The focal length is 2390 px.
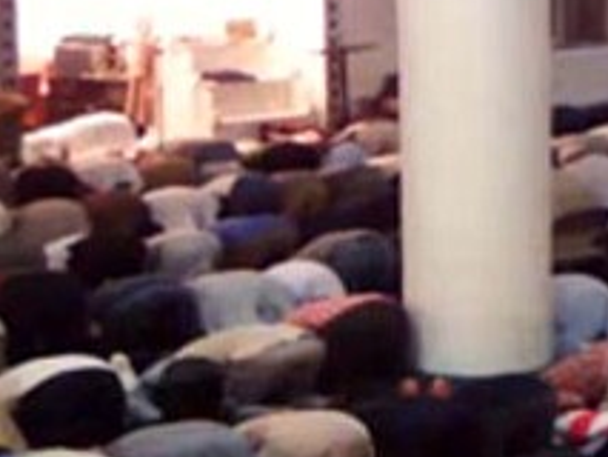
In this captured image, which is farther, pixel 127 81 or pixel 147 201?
pixel 127 81

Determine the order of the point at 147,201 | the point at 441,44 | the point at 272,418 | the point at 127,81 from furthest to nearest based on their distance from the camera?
the point at 127,81, the point at 147,201, the point at 441,44, the point at 272,418

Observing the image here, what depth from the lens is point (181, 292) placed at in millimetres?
9950

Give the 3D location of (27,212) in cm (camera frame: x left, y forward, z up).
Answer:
(136, 1177, 8)

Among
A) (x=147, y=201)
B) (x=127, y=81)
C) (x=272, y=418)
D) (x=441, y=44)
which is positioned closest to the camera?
(x=272, y=418)

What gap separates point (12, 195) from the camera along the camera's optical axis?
1268cm

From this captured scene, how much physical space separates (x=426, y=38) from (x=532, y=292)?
44.0 inches

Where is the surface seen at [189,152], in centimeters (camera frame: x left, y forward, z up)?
(66, 1395, 44)

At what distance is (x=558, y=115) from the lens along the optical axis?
15.9 meters

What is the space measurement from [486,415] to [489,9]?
1949mm

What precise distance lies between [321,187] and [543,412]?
4133mm

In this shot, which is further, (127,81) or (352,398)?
(127,81)

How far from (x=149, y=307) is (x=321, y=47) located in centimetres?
718

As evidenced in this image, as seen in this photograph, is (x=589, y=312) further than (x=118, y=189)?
No

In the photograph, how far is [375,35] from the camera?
1693 cm

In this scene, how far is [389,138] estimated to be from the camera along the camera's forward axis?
567 inches

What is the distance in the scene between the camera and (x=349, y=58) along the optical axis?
1675 cm

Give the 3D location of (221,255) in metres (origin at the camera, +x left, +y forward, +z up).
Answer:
(0.39, 11.26, -0.13)

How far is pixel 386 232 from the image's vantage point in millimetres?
11649

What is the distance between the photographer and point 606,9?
61.1ft

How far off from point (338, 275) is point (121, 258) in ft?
3.44

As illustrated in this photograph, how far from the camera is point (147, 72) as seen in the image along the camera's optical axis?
16.8 m

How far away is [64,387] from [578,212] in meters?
4.23
